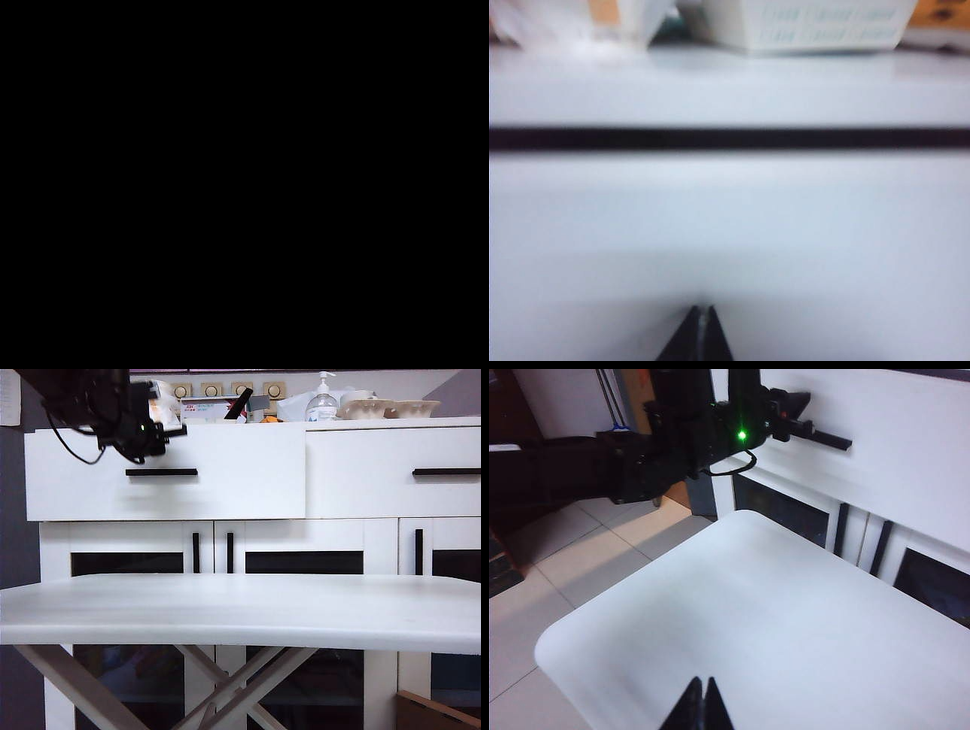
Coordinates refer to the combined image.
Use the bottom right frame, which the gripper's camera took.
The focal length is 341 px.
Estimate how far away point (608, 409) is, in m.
2.40
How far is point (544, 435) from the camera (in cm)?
214.3
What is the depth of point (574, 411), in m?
2.23
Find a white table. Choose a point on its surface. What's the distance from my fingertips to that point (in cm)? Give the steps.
Where the fingertips would meet: at (702, 681), depth: about 9.6 cm
White table: at (775, 625), depth: about 51.5 cm
Forward = object depth - fingertip depth = 51.5 - 9.6 = 41.9 cm
Right of the fingertips: about 7.1 cm
Down from the fingertips: about 8.0 cm
Total distance = sqrt(forward^2 + right^2 + down^2) = sqrt(41.9^2 + 7.1^2 + 8.0^2) = 43.2 cm
